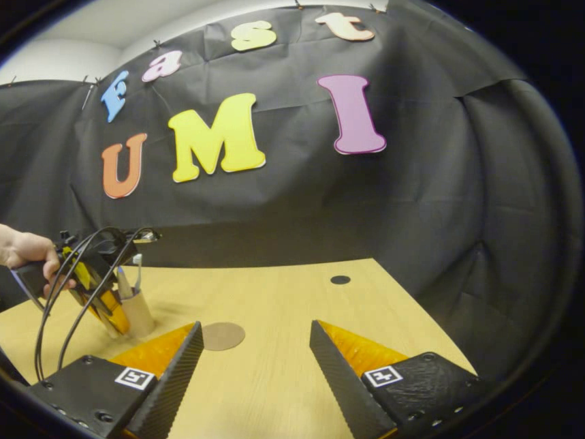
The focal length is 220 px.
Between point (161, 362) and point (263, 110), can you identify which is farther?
point (263, 110)

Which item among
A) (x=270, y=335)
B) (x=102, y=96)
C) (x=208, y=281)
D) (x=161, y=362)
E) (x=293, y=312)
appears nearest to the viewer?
(x=161, y=362)

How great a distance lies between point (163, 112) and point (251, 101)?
0.395 m

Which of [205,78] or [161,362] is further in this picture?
[205,78]

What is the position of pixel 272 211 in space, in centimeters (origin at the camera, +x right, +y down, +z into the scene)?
(-5.9, -2.7, 65.9)

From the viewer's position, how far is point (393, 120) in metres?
0.542

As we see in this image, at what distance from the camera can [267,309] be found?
16.87 inches

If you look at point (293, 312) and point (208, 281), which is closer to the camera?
point (293, 312)

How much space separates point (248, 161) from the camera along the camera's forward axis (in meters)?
0.649

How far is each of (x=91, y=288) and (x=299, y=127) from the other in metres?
0.674

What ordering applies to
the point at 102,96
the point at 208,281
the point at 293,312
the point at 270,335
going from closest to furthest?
the point at 270,335, the point at 293,312, the point at 208,281, the point at 102,96

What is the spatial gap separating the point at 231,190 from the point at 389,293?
1.825 ft

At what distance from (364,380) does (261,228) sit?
0.627 metres

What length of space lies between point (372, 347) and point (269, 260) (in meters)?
0.615

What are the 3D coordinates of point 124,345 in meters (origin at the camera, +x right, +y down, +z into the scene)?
(-0.308, 0.276, 0.255)

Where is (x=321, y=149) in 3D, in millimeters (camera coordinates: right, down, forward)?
(87, -226, 597)

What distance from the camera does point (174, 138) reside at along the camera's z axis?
682 millimetres

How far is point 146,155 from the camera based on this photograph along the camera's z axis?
70.3 centimetres

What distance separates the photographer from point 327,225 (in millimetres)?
655

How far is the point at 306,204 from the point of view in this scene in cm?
64.5

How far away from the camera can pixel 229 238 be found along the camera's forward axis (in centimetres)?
69.0

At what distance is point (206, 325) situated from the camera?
0.357 metres

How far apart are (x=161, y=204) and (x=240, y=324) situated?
0.589 m
